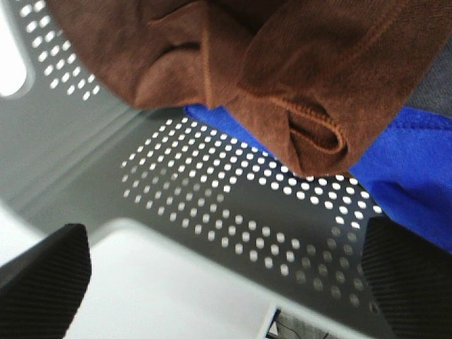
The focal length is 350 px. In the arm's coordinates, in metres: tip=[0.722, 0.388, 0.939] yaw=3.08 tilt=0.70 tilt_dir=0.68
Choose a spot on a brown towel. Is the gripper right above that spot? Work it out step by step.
Brown towel: pixel (282, 63)
Spot straight below the gripper: (337, 81)
Gap right in the image ≈ -0.025 m
Gap up in the image ≈ 0.013 m
Image right, in the arm's axes = (cos(yaw), sin(yaw)) = (cos(3.08), sin(3.08)) = (-0.998, 0.062)
Image up, in the arm's axes = (-sin(yaw), cos(yaw)) = (-0.062, -0.998)
Move = gap right × image right + gap up × image up = -0.025 × (-0.998, 0.062) + 0.013 × (-0.062, -0.998) = (0.024, -0.015) m
New position = tip + move = (0.722, 0.388) + (0.024, -0.015) = (0.746, 0.373) m
Length of the move = √(0.024² + (-0.015)²) = 0.028 m
Lined up (within 0.02 m)? 0.028 ≥ 0.02, so no
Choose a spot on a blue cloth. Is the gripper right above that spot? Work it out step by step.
Blue cloth: pixel (417, 176)
Spot straight below the gripper: (337, 81)
Gap right in the image ≈ 0.061 m
Gap up in the image ≈ -0.060 m
Image right, in the arm's axes = (cos(yaw), sin(yaw)) = (cos(3.08), sin(3.08)) = (-0.998, 0.062)
Image up, in the arm's axes = (-sin(yaw), cos(yaw)) = (-0.062, -0.998)
Move = gap right × image right + gap up × image up = 0.061 × (-0.998, 0.062) + (-0.060) × (-0.062, -0.998) = (-0.057, 0.064) m
New position = tip + move = (0.722, 0.388) + (-0.057, 0.064) = (0.665, 0.452) m
Length of the move = √((-0.057)² + 0.064²) = 0.086 m
Lined up (within 0.02 m)? 0.086 ≥ 0.02, so no
